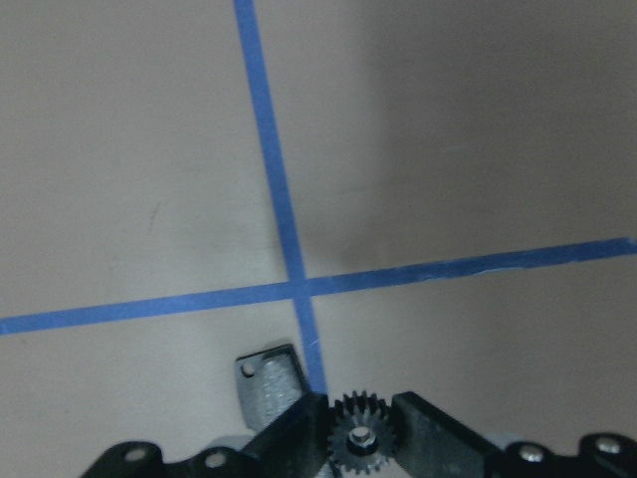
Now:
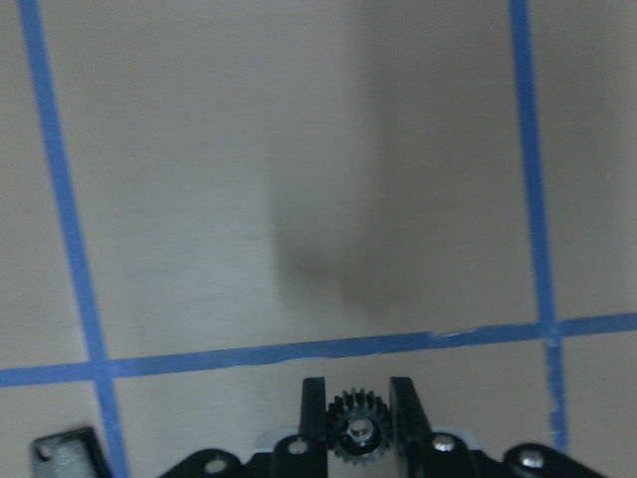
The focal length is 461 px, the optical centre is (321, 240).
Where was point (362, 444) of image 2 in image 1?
on the gripper
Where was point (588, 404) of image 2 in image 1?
out of view
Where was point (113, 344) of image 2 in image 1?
[311, 264]
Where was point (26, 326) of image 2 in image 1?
[228, 249]
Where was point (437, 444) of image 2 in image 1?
on the gripper
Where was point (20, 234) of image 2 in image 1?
[220, 160]
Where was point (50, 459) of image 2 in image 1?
[254, 375]
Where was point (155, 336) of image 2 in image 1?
[351, 253]
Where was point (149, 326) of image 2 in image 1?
[345, 244]
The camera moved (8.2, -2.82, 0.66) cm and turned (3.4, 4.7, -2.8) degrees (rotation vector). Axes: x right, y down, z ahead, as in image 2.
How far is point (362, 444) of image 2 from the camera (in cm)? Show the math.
In image 1: it moves with the camera, so can't triangulate
Depth ≈ 14.0 cm
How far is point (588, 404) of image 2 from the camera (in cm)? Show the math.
In image 1: out of view, so can't triangulate
Depth ≈ 25.5 cm
